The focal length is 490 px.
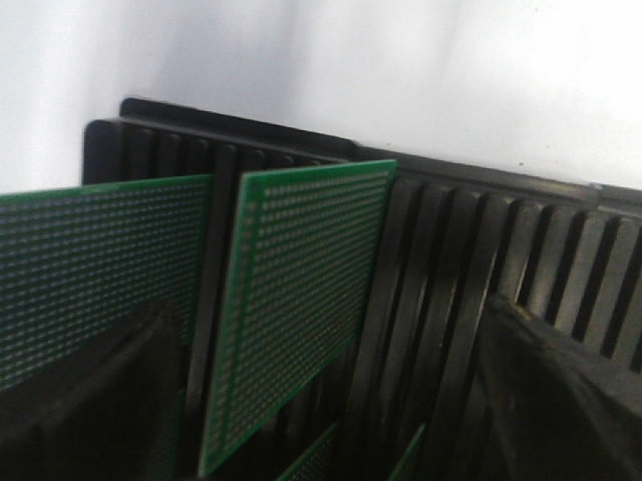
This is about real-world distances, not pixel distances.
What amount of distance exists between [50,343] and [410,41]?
5.86 inches

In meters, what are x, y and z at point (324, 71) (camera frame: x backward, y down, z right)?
(-0.185, -0.055, 0.001)

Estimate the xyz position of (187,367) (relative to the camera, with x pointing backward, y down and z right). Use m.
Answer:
(-0.172, 0.052, -0.047)

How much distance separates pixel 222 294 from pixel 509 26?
0.137 metres

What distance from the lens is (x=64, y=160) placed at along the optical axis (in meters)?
0.203

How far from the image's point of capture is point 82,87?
7.82 inches

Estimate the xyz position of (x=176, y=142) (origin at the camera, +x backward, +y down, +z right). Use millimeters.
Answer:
(-159, -24, -47)

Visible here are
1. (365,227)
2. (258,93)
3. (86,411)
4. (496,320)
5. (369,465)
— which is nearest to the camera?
(86,411)

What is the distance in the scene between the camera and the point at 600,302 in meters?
0.148

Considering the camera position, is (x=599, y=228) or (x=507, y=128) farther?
(x=507, y=128)

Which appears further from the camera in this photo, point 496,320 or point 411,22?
point 411,22

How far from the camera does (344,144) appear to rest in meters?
0.184

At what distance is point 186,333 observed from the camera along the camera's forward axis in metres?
0.167

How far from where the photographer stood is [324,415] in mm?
168

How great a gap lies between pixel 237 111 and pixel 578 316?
0.451ft

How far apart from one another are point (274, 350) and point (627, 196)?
0.452 ft

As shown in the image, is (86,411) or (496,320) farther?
(496,320)

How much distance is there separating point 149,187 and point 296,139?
65 millimetres

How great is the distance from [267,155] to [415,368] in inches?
3.29

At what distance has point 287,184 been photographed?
95 mm

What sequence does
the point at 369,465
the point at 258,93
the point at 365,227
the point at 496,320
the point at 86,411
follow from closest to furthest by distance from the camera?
the point at 86,411, the point at 496,320, the point at 365,227, the point at 369,465, the point at 258,93

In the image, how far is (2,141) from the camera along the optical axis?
0.206 m

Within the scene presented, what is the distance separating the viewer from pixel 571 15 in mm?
172
